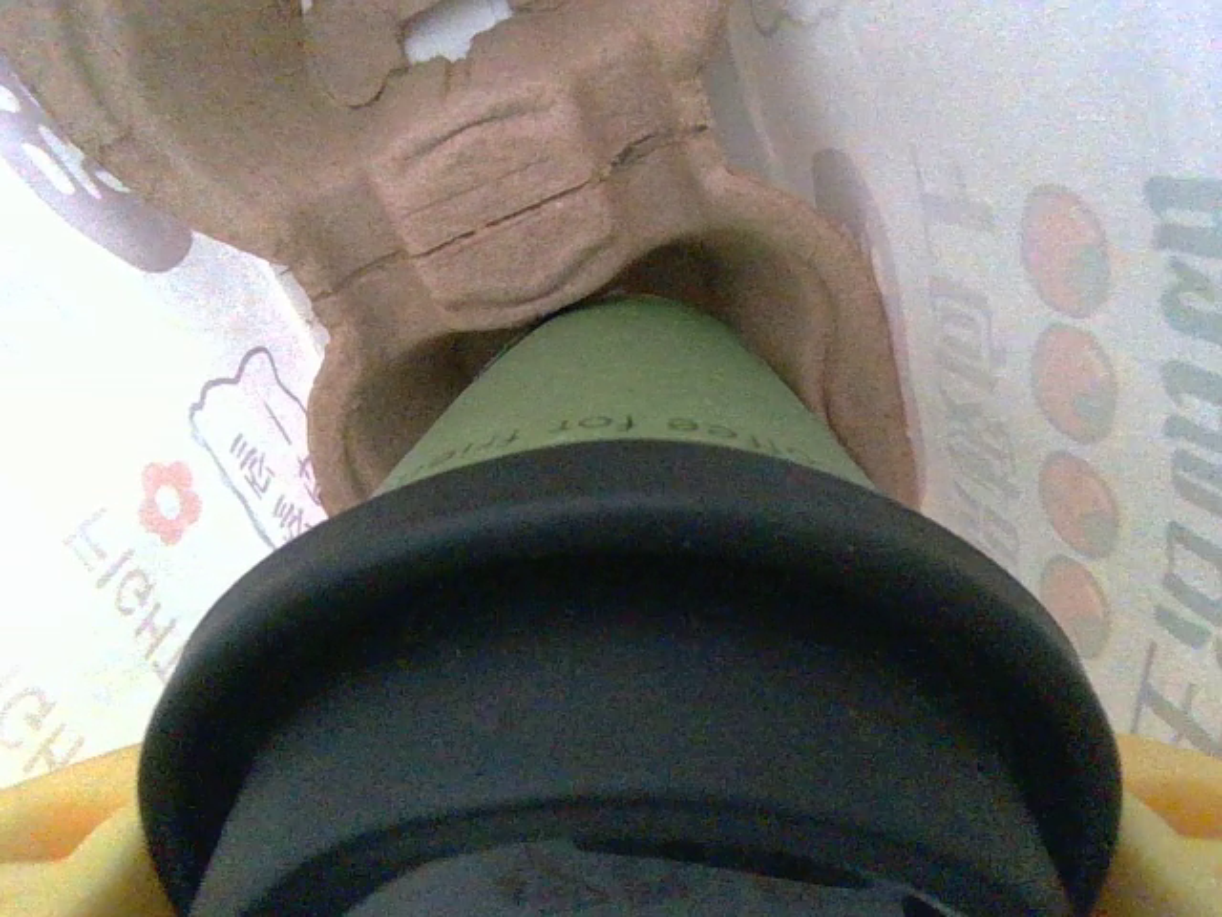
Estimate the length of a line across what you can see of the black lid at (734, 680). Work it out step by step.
Real span ~ 7.3 cm
Opposite edges: (172, 680), (1087, 680)
Span in pixels = 1087 - 172 = 915 px
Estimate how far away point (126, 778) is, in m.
0.072
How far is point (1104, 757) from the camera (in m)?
0.061
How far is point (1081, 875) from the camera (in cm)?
6.5
